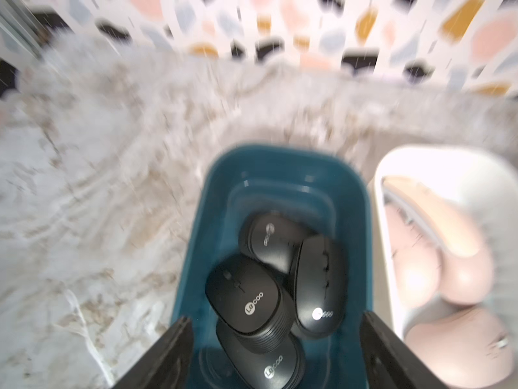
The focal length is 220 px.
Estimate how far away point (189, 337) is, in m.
0.092
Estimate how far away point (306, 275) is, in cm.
20.8
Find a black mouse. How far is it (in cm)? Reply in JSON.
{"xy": [251, 301], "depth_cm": 19.2}
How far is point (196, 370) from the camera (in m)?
0.209
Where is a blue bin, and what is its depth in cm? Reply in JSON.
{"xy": [302, 184], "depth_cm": 26.9}
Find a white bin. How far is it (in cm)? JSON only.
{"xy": [468, 176], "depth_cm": 24.8}
